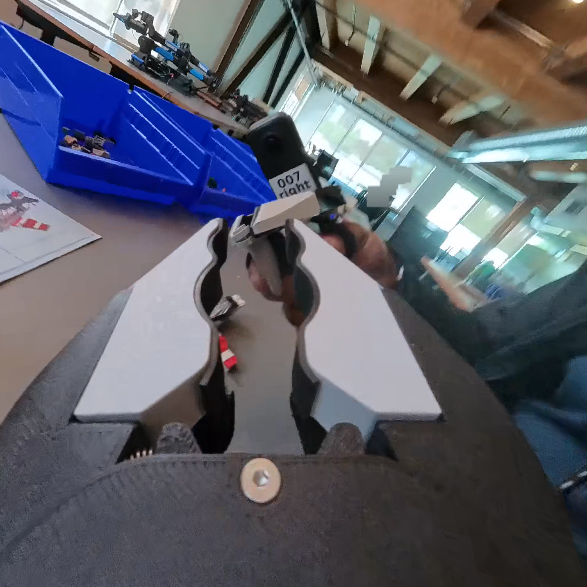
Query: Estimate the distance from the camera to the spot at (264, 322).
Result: 0.407 m
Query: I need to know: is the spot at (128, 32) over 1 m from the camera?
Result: Yes
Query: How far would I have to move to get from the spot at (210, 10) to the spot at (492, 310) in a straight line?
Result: 5.455 m
